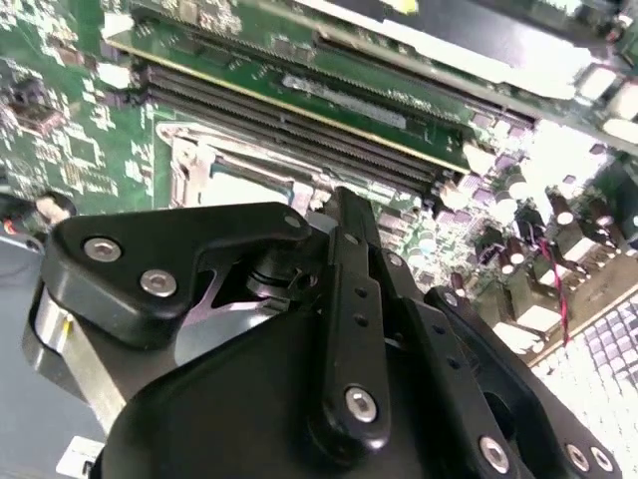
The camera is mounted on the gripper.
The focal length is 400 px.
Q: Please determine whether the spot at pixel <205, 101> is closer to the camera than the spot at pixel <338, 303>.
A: nope
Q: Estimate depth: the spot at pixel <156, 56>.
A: 13.1 cm
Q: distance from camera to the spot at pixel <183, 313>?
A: 7.1 cm
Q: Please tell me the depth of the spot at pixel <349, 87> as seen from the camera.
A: 15.7 cm
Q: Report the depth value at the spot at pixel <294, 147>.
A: 17.9 cm
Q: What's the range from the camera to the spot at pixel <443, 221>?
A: 17.1 cm
